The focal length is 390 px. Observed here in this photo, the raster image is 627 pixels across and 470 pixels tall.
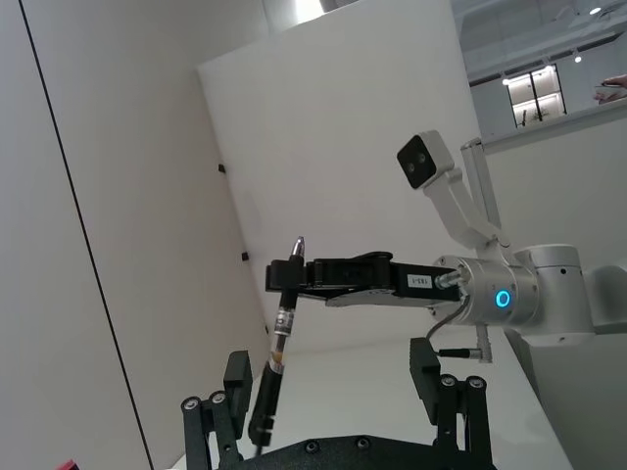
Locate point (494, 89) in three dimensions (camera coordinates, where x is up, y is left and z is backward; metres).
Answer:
(1.267, -1.622, -3.472)

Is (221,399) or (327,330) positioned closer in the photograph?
(221,399)

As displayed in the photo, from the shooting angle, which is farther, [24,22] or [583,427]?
[583,427]

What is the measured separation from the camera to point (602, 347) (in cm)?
68.7

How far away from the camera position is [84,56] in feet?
1.830

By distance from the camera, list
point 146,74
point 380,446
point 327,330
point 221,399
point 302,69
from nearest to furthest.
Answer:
1. point 380,446
2. point 221,399
3. point 146,74
4. point 302,69
5. point 327,330

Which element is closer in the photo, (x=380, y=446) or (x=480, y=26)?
(x=380, y=446)

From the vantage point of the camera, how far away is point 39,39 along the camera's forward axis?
1.622ft

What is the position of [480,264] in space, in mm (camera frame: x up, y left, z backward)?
(-30, -138, -320)

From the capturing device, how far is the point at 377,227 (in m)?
0.804

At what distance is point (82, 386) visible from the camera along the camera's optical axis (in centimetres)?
46.0

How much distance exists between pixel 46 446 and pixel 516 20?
4097mm

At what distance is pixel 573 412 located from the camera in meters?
0.708

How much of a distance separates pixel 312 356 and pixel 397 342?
0.194 m

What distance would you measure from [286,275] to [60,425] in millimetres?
368

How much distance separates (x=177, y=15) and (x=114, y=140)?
402mm

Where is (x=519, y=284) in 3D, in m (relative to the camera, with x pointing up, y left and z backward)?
(-0.046, -0.171, -0.321)

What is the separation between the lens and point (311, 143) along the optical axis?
2.672 feet

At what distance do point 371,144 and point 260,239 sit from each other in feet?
1.061

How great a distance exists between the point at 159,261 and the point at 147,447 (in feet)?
0.885

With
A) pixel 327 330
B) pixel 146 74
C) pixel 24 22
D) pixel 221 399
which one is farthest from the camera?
pixel 327 330

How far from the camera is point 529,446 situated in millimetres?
439

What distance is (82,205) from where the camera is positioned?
20.10 inches
